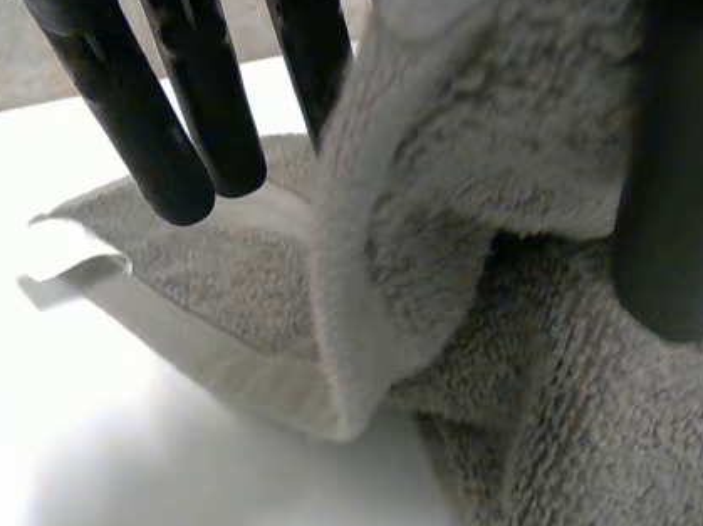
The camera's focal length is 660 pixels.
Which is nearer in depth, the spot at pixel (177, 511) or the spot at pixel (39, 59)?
the spot at pixel (177, 511)
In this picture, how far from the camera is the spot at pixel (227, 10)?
0.727 m
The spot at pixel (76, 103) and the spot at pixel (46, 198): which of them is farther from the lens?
the spot at pixel (76, 103)
